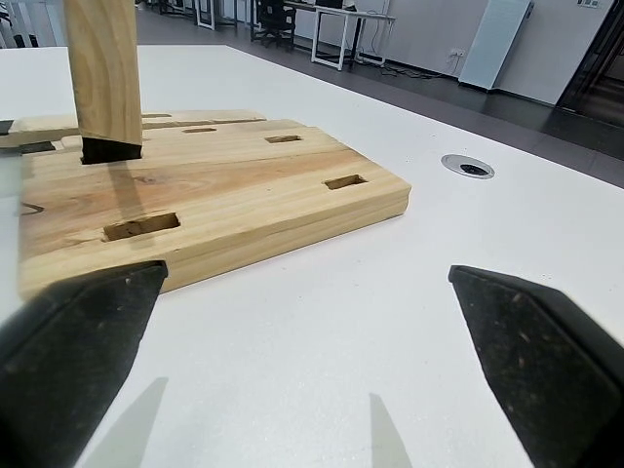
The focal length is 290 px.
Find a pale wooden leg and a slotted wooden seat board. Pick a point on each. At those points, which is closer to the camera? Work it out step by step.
Pale wooden leg: pixel (102, 79), depth ≈ 15.3 cm
Slotted wooden seat board: pixel (245, 186), depth ≈ 18.2 cm
Depths: 15.3 < 18.2
Answer: pale wooden leg
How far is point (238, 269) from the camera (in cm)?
15.9
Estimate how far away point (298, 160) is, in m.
0.22
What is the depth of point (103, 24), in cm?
14.0
